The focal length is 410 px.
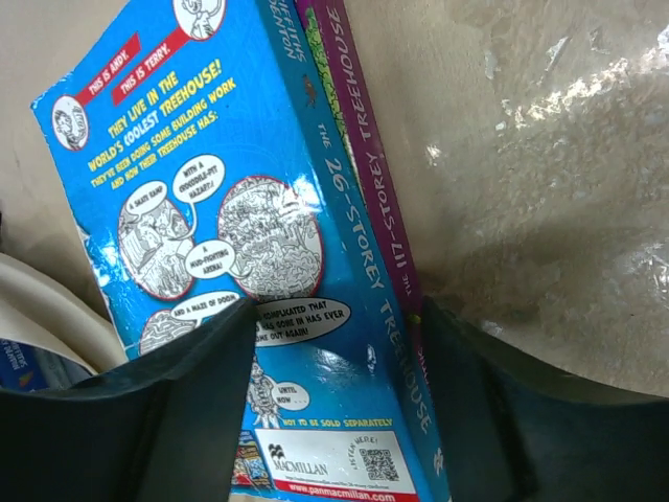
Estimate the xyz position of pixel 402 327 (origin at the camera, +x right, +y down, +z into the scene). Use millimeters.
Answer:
(21, 24, 143)

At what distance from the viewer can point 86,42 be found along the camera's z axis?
243mm

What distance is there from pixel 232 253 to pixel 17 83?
28.8 centimetres

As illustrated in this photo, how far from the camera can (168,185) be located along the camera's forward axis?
15.5 centimetres

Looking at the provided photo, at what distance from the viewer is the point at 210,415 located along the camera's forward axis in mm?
96

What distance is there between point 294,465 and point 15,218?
1.232 feet

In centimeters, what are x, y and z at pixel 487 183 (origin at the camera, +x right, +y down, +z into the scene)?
(4.9, -2.5, 13.9)

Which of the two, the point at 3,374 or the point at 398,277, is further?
the point at 3,374

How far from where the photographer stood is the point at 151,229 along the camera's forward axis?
16.6 cm

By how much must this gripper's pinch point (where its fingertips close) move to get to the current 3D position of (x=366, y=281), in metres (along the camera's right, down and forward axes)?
(0.009, -0.010, -0.018)

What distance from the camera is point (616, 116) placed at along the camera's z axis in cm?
11.5

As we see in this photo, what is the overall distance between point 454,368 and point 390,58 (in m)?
0.108

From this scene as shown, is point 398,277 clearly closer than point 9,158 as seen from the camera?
Yes

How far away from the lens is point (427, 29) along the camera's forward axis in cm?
13.7

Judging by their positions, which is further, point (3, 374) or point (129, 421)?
point (3, 374)

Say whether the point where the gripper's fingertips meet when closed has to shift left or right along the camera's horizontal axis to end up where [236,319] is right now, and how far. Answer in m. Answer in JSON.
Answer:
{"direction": "left", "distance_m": 0.030}

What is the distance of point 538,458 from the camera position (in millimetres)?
62

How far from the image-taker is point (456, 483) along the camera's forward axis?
105 mm

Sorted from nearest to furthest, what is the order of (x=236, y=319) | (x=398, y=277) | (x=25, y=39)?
(x=236, y=319)
(x=398, y=277)
(x=25, y=39)

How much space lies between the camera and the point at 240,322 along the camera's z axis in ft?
0.406

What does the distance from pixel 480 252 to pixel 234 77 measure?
0.333 ft

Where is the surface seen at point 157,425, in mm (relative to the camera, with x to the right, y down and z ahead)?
(-32, 28, 69)

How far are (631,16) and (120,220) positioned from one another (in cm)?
18.9

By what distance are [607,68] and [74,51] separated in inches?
11.34

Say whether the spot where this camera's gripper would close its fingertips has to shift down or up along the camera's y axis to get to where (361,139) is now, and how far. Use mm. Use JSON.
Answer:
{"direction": "up", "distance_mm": 59}

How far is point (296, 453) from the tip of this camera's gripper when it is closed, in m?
0.059

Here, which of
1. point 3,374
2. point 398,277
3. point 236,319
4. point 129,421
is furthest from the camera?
point 3,374
